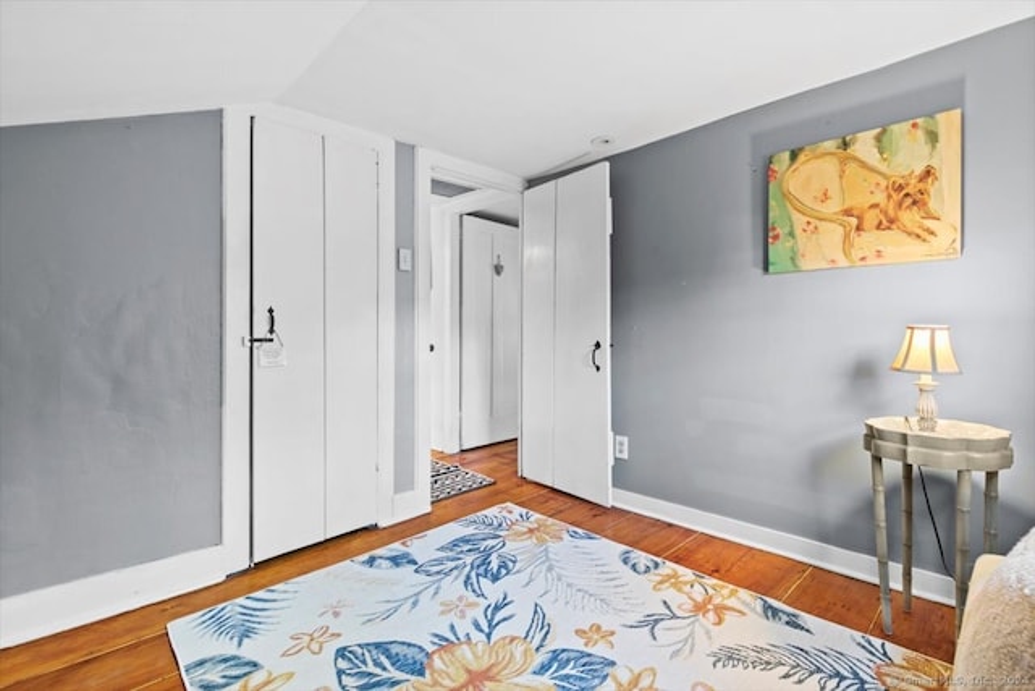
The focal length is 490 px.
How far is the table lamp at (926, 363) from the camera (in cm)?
169.3
